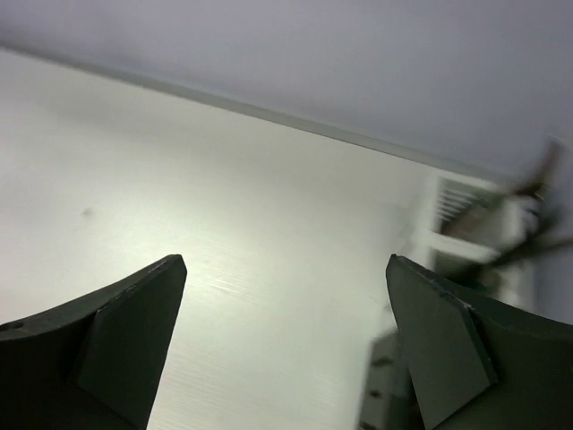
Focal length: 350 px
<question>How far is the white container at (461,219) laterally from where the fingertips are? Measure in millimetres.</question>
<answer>Right by 222 millimetres.</answer>
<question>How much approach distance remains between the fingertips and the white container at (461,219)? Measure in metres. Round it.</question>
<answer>0.20 metres.</answer>
